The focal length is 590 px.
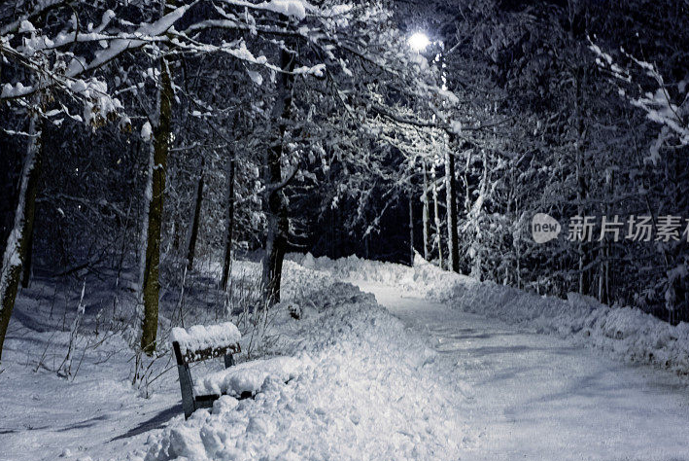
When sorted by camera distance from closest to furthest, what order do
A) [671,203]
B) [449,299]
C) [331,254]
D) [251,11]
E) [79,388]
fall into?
[79,388] < [251,11] < [671,203] < [449,299] < [331,254]

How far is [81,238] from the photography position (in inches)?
673

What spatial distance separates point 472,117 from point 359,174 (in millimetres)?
3422

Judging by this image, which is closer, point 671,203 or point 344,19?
point 344,19

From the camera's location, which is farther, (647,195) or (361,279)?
(361,279)

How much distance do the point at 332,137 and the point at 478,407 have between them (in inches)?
293

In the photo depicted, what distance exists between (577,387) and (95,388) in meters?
5.73

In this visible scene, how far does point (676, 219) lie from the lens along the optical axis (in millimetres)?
13283

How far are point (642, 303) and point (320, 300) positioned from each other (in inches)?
335

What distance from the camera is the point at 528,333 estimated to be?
11.3m

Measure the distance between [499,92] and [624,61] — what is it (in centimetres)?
405

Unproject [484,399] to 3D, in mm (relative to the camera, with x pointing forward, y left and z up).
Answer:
(6811, -1616, -1945)

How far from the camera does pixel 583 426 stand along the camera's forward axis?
18.5 feet

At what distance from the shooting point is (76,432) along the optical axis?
5644mm

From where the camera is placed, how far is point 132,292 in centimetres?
1476

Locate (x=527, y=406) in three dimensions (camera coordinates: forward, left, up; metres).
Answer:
(6.45, -2.00, -1.92)

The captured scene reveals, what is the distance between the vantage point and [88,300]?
45.7 feet

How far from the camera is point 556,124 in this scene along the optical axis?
18612 mm

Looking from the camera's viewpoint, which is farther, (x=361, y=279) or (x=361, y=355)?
(x=361, y=279)

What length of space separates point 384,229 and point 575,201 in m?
37.6

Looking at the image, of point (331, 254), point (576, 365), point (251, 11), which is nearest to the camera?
point (576, 365)

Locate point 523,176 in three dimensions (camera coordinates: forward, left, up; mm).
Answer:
(23328, -7091, 2138)

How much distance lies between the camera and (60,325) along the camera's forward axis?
11311 millimetres
